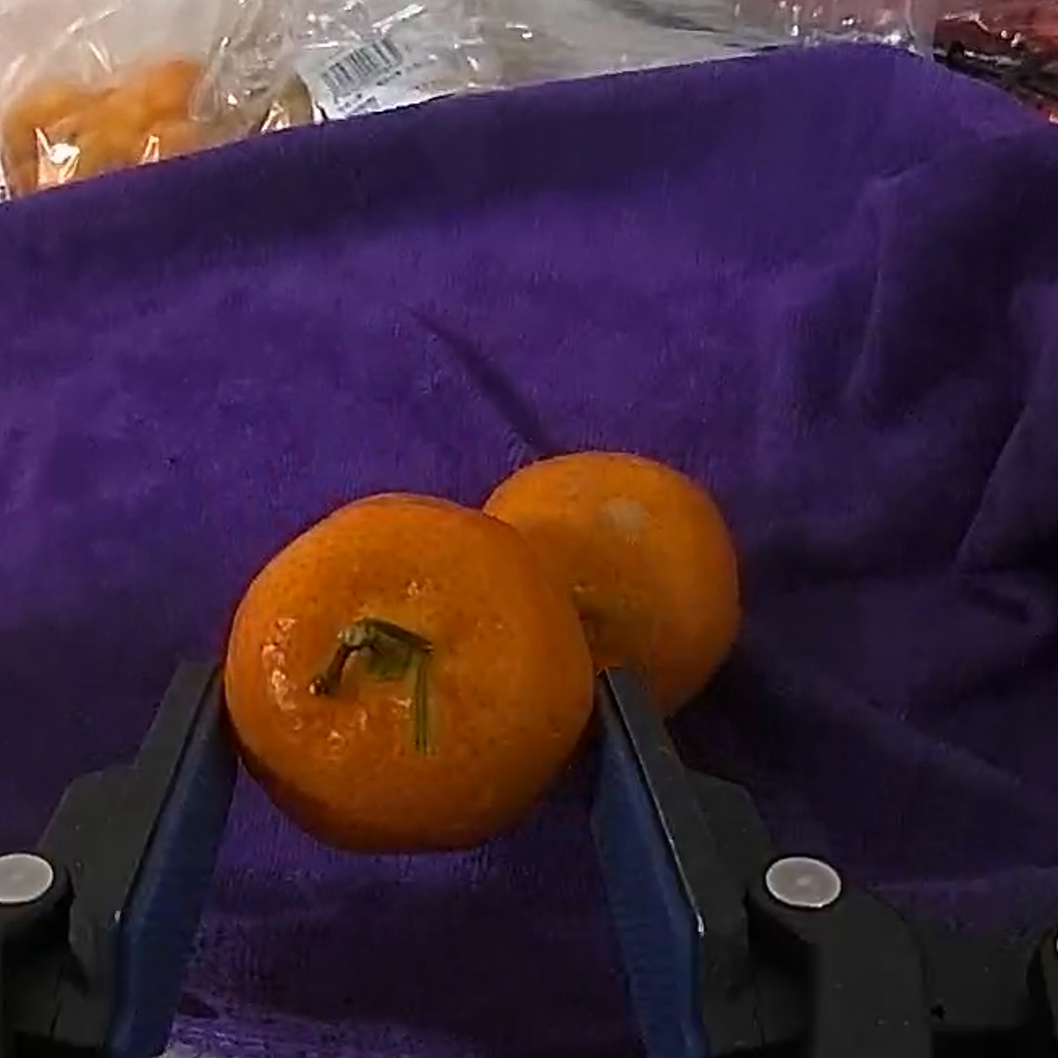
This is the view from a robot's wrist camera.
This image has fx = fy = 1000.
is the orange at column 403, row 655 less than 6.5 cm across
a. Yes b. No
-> a
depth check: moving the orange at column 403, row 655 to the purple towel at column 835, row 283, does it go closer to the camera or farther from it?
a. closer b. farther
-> b
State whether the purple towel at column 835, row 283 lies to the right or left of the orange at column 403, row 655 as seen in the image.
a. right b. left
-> a
